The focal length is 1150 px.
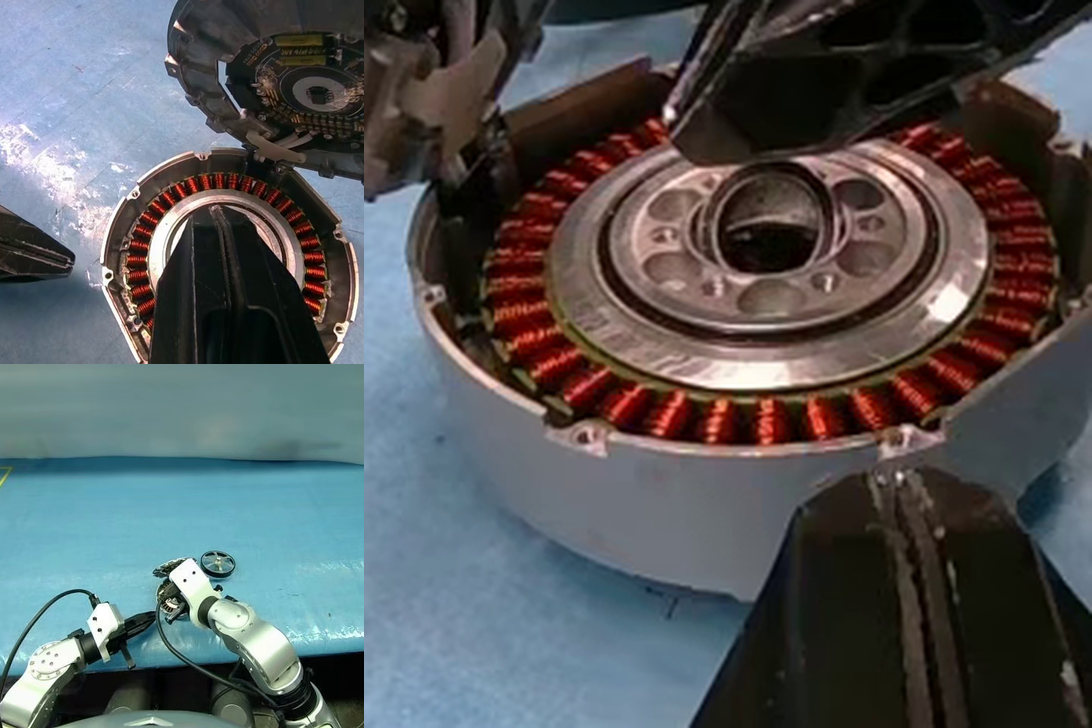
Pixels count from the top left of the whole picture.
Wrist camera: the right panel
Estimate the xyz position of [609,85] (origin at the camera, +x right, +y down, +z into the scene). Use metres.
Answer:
(-0.019, -0.044, 0.184)

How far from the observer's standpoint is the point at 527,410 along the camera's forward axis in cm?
13.2

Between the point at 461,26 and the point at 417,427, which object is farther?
the point at 417,427

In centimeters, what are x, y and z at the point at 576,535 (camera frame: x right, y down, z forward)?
(-1.8, 2.1, 14.1)

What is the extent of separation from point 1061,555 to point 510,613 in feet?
0.245

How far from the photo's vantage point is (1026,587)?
2.99 inches

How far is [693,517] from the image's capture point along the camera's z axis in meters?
0.131

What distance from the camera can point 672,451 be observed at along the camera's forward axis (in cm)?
12.4

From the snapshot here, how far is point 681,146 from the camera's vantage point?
0.129 m

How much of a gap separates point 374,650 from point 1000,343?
3.49 inches

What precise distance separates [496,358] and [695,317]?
2.7 centimetres

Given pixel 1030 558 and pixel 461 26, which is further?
pixel 461 26

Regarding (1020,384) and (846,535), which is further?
(1020,384)

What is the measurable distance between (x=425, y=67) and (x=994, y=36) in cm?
7.6

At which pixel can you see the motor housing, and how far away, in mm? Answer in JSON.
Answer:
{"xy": [728, 480], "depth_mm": 125}

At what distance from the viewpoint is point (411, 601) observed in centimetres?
15.4

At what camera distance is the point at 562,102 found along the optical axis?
0.180 metres

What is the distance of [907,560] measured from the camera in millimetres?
81
